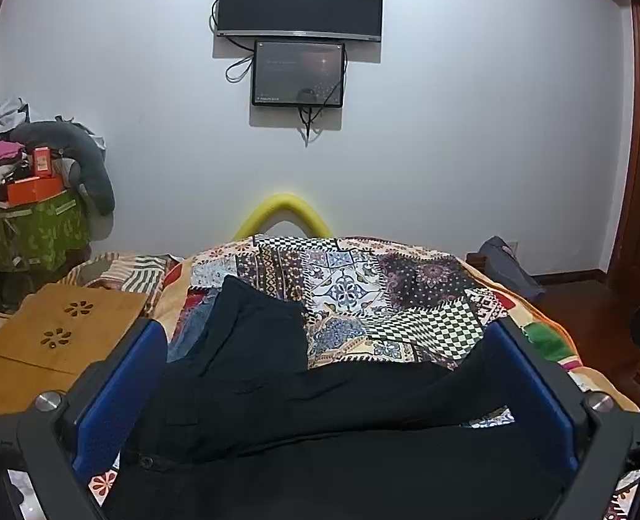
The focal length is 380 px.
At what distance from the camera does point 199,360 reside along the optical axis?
62.9cm

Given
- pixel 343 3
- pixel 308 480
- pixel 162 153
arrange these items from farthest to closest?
pixel 162 153, pixel 343 3, pixel 308 480

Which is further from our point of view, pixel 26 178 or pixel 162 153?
pixel 162 153

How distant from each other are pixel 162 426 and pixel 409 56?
1739 mm

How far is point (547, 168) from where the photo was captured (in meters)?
1.86

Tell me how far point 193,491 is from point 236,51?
1660mm

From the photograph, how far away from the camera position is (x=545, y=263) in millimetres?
2112

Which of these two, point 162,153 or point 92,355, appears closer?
point 92,355

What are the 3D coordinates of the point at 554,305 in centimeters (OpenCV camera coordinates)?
(136.6, 30.3, 191.8)

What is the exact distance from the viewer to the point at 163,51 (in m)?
1.44

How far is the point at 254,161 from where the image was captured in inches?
66.49

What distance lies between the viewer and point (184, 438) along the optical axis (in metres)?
0.44

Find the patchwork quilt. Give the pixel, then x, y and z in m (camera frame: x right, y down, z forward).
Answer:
(385,292), at (0.162, 0.082, 0.943)

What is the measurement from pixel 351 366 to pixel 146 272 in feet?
2.53

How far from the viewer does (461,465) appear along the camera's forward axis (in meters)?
0.36

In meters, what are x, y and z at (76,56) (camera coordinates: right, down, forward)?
(-1.210, -0.948, 1.377)

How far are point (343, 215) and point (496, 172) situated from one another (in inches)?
34.19

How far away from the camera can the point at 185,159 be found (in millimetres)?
1646
